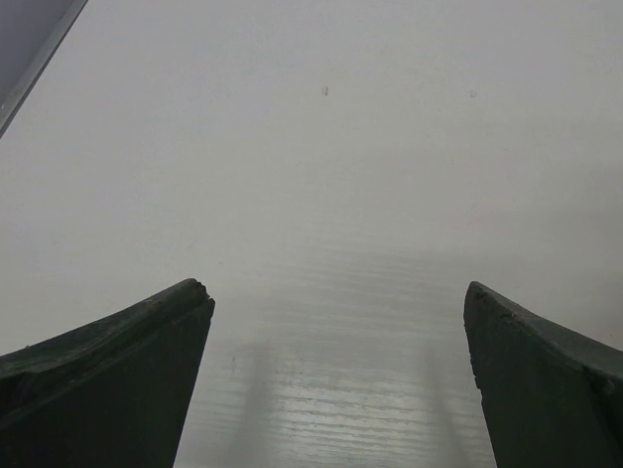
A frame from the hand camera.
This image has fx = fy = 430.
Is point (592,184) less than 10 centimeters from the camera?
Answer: nope
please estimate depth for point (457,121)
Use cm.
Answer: 25.0
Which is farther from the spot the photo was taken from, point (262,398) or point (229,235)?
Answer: point (229,235)
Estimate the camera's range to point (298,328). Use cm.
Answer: 19.7
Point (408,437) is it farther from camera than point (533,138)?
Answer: nope
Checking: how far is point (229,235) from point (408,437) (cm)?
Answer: 12.7
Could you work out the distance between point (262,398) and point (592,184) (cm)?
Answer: 20.1
